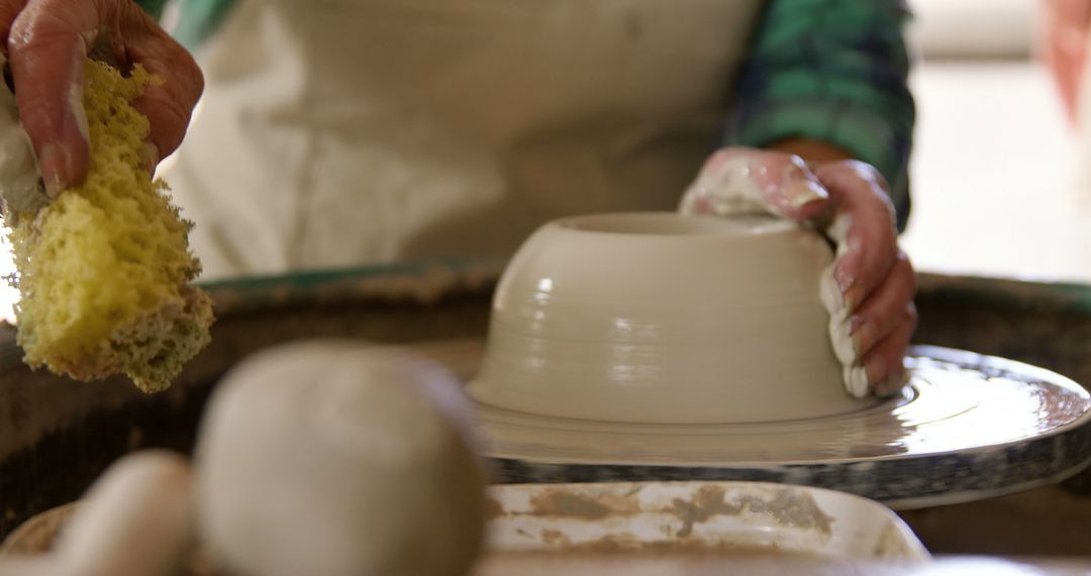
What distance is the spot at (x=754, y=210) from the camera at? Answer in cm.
Approx. 110.8 cm.
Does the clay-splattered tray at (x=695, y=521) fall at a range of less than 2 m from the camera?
Yes.
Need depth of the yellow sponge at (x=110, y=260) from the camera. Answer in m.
Approx. 0.805 m.
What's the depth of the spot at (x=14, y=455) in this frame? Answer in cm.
Approx. 96.5 cm.
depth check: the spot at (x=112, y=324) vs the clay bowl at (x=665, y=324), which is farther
The clay bowl at (x=665, y=324).
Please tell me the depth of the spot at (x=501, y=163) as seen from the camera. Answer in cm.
Approx. 137.2 cm.
